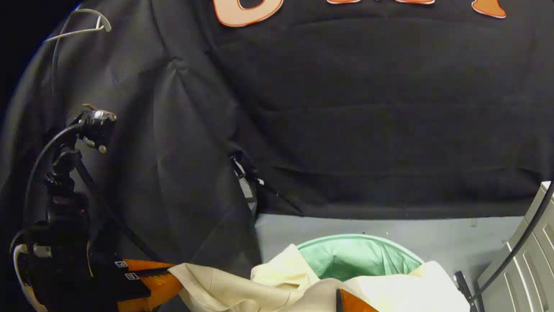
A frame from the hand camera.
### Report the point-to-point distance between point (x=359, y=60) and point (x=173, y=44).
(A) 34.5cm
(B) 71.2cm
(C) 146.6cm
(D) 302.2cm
(B)

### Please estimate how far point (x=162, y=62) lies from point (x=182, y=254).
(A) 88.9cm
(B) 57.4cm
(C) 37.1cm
(A)

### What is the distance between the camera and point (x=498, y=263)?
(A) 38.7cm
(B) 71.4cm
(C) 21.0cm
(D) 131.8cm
(A)

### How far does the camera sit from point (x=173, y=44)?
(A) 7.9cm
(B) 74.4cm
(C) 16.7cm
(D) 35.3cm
(B)

